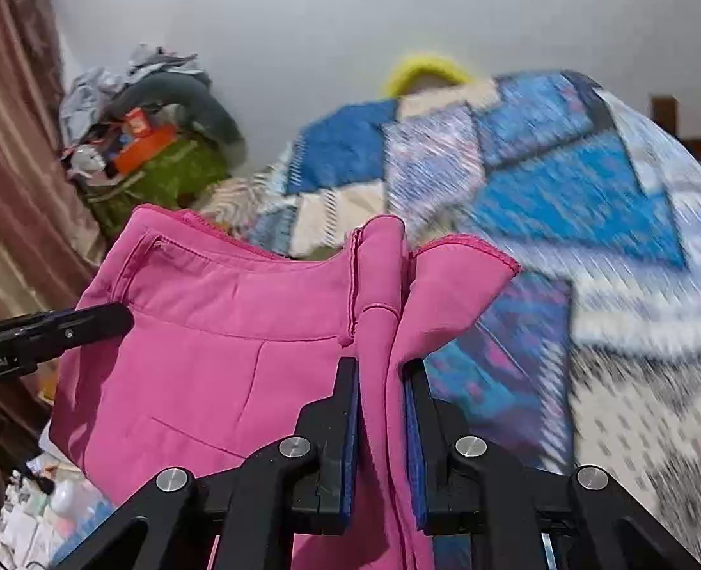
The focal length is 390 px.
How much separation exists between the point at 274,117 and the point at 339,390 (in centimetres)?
171.3

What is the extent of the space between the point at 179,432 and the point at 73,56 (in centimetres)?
242.3

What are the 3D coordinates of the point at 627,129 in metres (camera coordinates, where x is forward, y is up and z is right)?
(0.429, 0.221, 0.391)

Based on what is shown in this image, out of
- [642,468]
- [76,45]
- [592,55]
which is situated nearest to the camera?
[642,468]

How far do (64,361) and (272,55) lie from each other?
1574 mm

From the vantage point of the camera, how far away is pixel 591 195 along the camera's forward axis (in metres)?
0.383

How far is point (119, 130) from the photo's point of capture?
1.498 m

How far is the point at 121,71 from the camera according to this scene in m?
1.490

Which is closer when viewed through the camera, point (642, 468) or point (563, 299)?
point (642, 468)

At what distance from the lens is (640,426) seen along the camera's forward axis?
215 millimetres

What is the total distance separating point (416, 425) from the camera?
0.294 feet

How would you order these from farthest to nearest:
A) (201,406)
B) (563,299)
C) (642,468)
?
(563,299) > (642,468) > (201,406)

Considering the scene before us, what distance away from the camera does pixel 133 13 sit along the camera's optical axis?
4.372ft

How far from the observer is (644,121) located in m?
0.414

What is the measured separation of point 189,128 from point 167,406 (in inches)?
66.62

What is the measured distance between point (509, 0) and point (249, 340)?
4.754 feet

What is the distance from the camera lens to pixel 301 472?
7.5 cm

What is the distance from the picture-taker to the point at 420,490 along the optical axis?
74mm

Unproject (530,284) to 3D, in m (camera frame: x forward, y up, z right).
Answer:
(0.326, 0.000, 0.159)

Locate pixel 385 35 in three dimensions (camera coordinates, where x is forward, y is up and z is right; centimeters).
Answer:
(124.8, 91.8, 11.6)

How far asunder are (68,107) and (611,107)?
2.186 meters

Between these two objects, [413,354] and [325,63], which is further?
[325,63]

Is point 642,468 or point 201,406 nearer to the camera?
point 201,406
